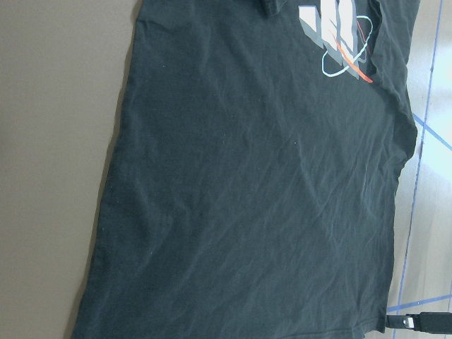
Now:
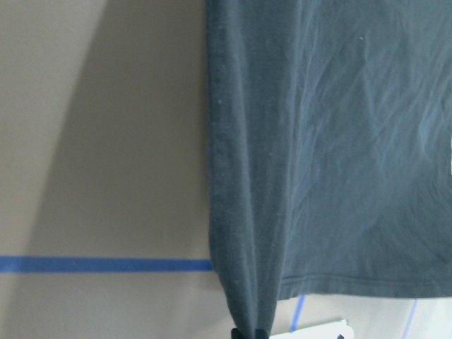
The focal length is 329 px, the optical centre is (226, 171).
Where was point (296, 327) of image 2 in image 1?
out of view
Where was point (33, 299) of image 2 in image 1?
out of view
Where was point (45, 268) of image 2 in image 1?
out of view
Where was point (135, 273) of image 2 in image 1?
out of view
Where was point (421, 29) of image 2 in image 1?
[347, 120]
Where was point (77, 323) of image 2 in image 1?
out of view
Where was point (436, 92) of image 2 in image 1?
[371, 163]
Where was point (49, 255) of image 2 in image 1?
out of view
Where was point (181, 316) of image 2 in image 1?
out of view
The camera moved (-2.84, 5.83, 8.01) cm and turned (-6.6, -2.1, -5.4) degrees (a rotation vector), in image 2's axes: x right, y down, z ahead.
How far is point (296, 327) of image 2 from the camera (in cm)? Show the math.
In image 1: out of view, so can't triangulate
Depth by eye ≈ 37.6 cm
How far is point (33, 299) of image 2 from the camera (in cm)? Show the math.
In image 1: out of view, so can't triangulate
Depth by eye ≈ 18.7 cm
